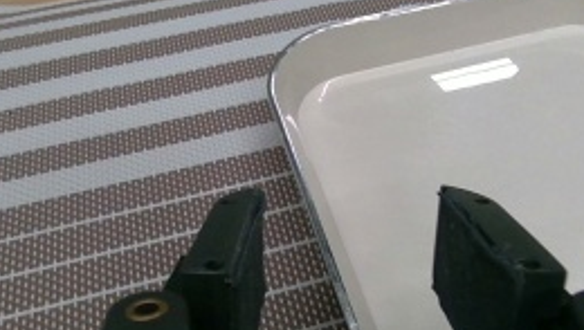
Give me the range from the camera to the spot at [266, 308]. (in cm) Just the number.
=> 13
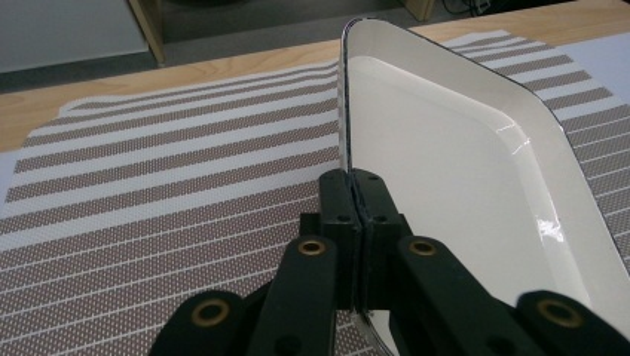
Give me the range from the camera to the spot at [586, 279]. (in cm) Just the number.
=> 15
